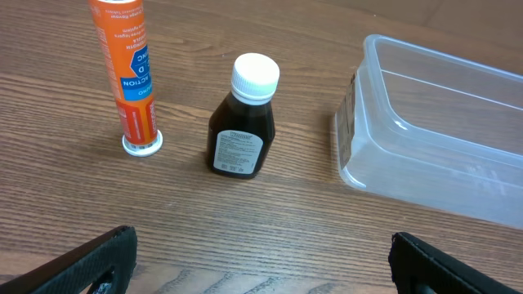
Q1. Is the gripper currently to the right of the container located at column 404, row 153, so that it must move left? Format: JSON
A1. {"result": false}

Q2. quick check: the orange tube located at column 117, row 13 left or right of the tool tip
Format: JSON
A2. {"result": "left"}

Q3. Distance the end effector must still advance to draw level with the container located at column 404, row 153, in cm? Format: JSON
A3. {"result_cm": 11.5}

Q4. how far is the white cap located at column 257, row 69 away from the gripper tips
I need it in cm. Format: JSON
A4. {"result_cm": 10.7}

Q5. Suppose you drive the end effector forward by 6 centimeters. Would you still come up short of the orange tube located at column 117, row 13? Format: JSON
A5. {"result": true}

